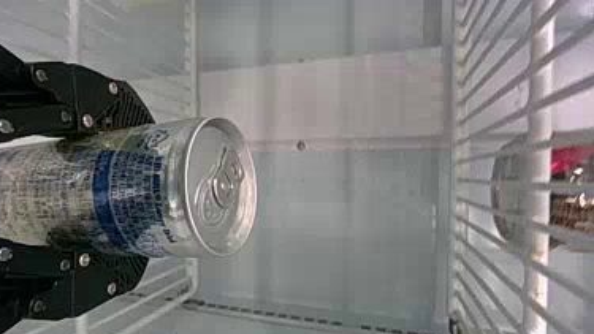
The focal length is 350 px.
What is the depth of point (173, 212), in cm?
11.3
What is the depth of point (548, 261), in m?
0.318
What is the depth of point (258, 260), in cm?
41.1
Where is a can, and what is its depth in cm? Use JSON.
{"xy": [141, 190], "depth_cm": 11.5}
